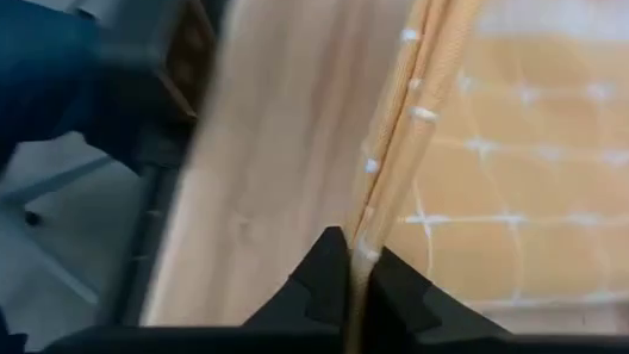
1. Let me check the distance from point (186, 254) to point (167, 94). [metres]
The distance is about 0.068 metres.
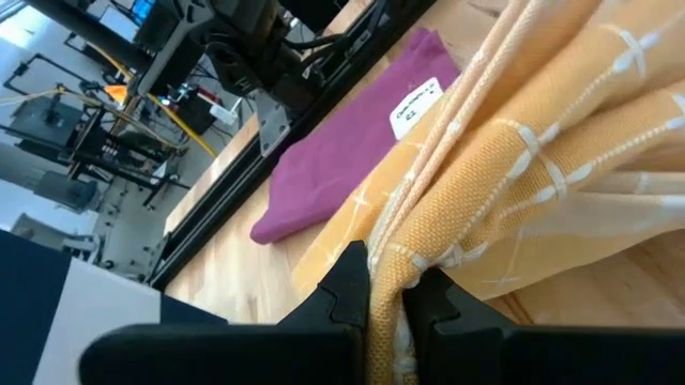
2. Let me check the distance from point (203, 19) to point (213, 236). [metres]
The distance is about 0.293 metres.
